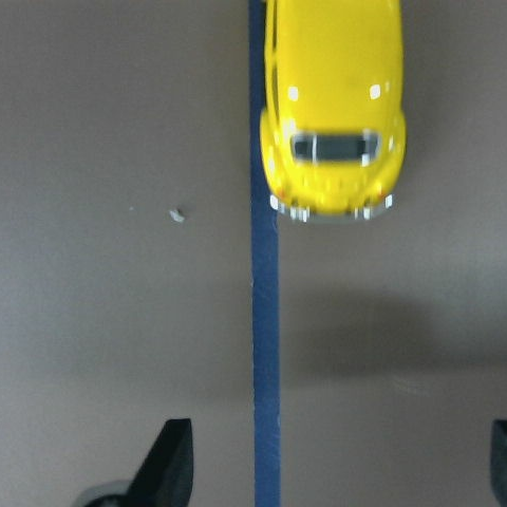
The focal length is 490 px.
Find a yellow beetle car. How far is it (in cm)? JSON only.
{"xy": [332, 120], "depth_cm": 13.5}
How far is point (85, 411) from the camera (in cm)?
18.9
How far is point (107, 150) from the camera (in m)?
0.177
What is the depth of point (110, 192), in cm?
17.9
